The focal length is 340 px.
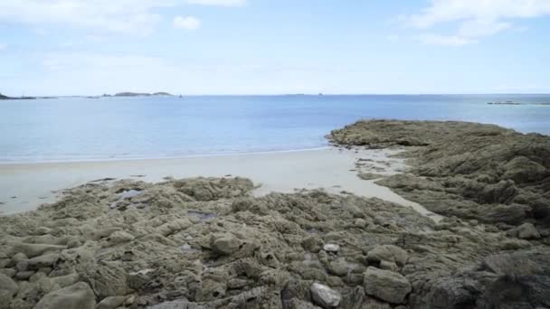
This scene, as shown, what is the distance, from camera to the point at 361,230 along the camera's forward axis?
595cm

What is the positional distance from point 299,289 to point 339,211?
3.17 meters

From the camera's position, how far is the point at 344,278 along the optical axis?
4.29 meters

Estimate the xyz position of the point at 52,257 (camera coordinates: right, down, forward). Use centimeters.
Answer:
(-301, 140, 456)

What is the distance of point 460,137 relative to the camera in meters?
14.0

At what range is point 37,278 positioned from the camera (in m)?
4.22

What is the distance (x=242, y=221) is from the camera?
6.16m

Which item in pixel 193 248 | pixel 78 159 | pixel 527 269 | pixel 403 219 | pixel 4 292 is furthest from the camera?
pixel 78 159

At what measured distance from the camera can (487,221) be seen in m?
6.42

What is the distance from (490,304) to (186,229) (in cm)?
457

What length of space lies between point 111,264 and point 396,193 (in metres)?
6.76

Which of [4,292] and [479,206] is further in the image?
[479,206]

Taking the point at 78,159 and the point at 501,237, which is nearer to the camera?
the point at 501,237

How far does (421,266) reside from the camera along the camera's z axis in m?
4.25

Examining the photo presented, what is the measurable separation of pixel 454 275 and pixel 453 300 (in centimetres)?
55

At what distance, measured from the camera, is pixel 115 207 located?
7.52 meters

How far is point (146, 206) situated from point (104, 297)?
3.73 m

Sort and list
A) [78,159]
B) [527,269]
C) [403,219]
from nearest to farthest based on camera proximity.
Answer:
[527,269], [403,219], [78,159]

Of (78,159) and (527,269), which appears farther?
(78,159)

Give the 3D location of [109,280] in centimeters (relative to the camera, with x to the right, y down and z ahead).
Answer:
(-194, 148, 397)

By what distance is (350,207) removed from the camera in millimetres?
7031

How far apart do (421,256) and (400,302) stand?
1.32 metres

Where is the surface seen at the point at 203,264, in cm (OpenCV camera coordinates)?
(-99, 153, 472)
